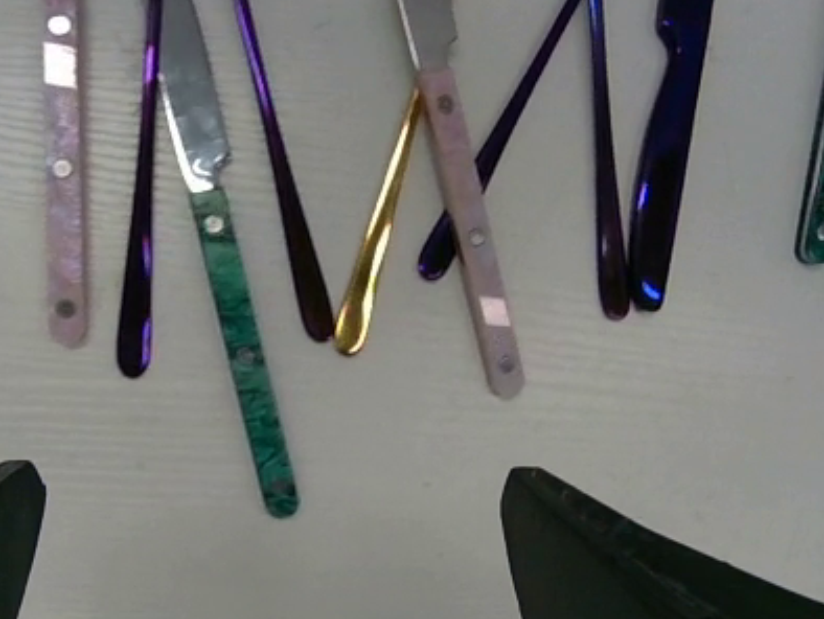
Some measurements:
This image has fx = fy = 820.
Prompt: To swap the places of the pink-handled knife located at (469,233) and the teal-handled knife located at (241,346), which way in the image must the teal-handled knife located at (241,346) move, left or right?
Response: right

Prompt: Suppose the teal-handled knife located at (241,346) is dragged straight away from the pink-handled knife located at (469,233). Which way does it move in the camera's view, left or right?
Response: left

